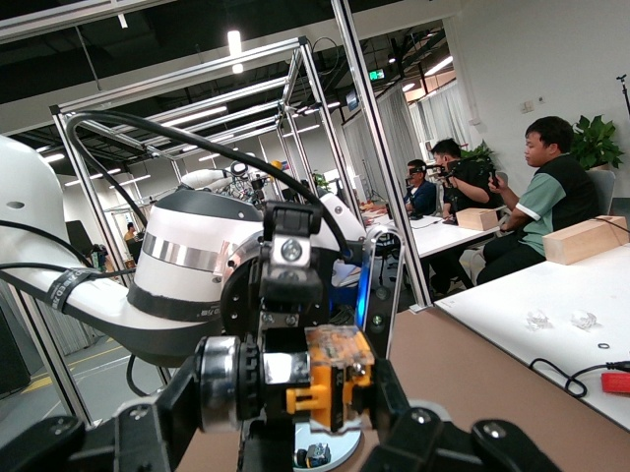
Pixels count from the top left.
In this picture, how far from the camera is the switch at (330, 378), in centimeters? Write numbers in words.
thirteen centimetres
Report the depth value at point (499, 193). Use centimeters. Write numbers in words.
two hundred forty-one centimetres
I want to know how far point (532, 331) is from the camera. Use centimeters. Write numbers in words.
ninety-seven centimetres
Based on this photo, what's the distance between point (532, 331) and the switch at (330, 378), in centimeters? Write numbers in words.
one hundred one centimetres
